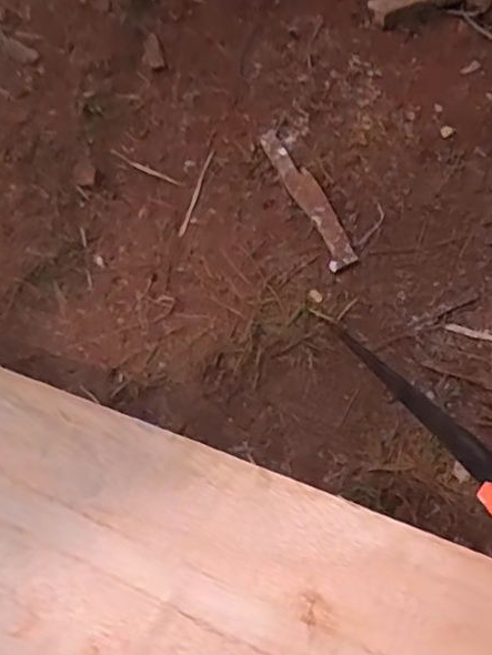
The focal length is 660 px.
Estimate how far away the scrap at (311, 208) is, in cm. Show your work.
Endpoints: (270, 130), (347, 267)
Actual size ≈ 22.4 cm
Size in the image = √((347 - 270)² + (267 - 130)²) = 157 px
Depth = focal length · actual size / size in the image = 660 · 22.4 / 157 = 94.2 cm
